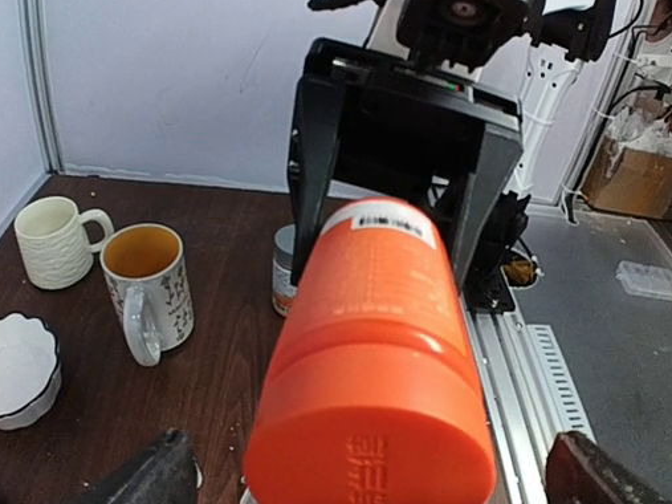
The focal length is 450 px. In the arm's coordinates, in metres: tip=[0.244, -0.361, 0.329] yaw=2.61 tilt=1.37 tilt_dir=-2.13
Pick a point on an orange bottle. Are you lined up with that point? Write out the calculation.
Orange bottle: at (373, 442)
Where the gripper would land if lowered straight down: (374, 462)
Gap right in the image ≈ -0.003 m
Gap up in the image ≈ -0.008 m, after correcting for the viewing angle (in raw pixels, the point is above the landing spot)
Image right, in the arm's axes = (cos(yaw), sin(yaw)) = (cos(2.61), sin(2.61)) = (-0.862, 0.507)
Image up, in the arm's axes = (-sin(yaw), cos(yaw)) = (-0.507, -0.862)
Move = gap right * image right + gap up * image up = -0.003 * (-0.862, 0.507) + (-0.008) * (-0.507, -0.862) = (0.007, 0.005) m
New position = tip + move = (0.244, -0.361) + (0.007, 0.005) = (0.251, -0.356) m
Length of the move = sqrt(0.007^2 + 0.005^2) = 0.009 m
Lined up (within 0.02 m)? 0.009 < 0.02, so yes
